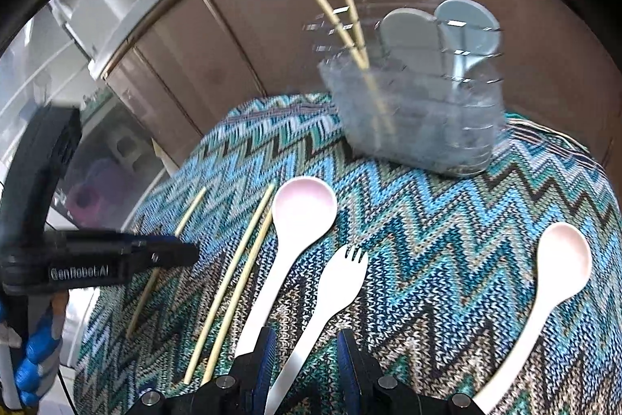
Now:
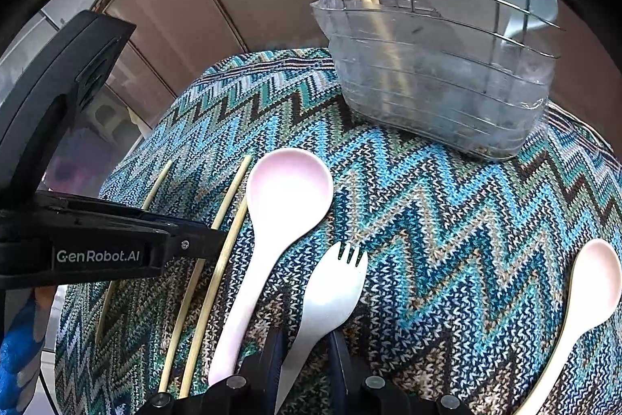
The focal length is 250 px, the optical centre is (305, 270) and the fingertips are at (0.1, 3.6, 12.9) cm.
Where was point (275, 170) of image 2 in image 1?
[293, 194]
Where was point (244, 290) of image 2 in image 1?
[268, 284]
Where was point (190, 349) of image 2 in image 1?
[218, 334]
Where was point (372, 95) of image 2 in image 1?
[367, 135]
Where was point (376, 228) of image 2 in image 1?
[370, 234]
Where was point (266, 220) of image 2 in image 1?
[287, 231]
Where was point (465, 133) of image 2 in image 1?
[438, 157]
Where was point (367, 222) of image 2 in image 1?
[363, 230]
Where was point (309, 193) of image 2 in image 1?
[319, 209]
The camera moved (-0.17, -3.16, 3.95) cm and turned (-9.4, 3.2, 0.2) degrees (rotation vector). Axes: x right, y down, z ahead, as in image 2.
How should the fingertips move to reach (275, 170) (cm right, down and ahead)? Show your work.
Same point in image 1: (293, 194)
Lens distortion: too large to triangulate
Depth by eye ~ 13.4 cm
Right of the camera ~ -1.7 cm
Down from the camera ~ -5.7 cm
From the fingertips = (right, down, depth) - fingertips = (-1.7, -5.7, 13.4) - (0.1, 3.6, 12.9) = (-1.8, -9.3, 0.5) cm
Would closing now pinch that exact spot? no
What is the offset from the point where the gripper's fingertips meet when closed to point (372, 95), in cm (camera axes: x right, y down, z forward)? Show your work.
Same point in image 1: (367, 135)
Lens distortion: too large to triangulate
Depth by eye ~ 12.8 cm
Right of the camera ~ 4.4 cm
Down from the camera ~ -11.3 cm
From the fingertips = (right, down, depth) - fingertips = (4.4, -11.3, 12.8) - (0.1, 3.6, 12.9) = (4.3, -14.9, -0.1) cm
Would closing now pinch that exact spot? no
